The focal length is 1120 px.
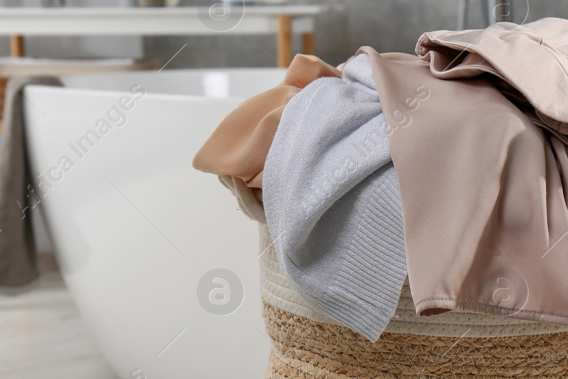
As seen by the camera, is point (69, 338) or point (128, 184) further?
point (69, 338)

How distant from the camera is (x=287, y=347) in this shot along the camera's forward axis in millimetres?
1011

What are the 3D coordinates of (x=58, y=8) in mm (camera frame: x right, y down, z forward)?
(-624, -501, 3153)

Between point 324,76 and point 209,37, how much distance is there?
275cm

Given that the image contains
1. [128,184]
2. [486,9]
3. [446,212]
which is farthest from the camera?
[486,9]

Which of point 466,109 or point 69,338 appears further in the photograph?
point 69,338

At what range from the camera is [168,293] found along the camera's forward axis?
7.03 feet

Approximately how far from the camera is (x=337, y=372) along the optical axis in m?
0.96

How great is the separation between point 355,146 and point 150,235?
1.25m

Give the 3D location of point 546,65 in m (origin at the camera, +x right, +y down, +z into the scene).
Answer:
(0.22, -0.10, 0.93)

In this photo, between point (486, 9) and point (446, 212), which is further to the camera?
point (486, 9)

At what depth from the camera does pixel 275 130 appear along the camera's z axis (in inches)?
39.9

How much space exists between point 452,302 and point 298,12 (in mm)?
2192

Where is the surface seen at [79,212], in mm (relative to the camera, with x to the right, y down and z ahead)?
(-404, 46, 2269)

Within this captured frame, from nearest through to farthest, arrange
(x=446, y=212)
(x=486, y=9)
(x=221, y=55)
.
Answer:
(x=446, y=212), (x=486, y=9), (x=221, y=55)

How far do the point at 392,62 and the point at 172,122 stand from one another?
110 cm

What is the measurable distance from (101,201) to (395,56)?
1.22m

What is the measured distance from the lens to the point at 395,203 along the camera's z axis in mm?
899

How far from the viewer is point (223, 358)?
212cm

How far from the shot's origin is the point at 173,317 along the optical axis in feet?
7.08

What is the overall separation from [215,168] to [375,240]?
194 mm

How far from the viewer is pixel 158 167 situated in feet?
6.85

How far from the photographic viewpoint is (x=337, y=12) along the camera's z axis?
3.44 metres
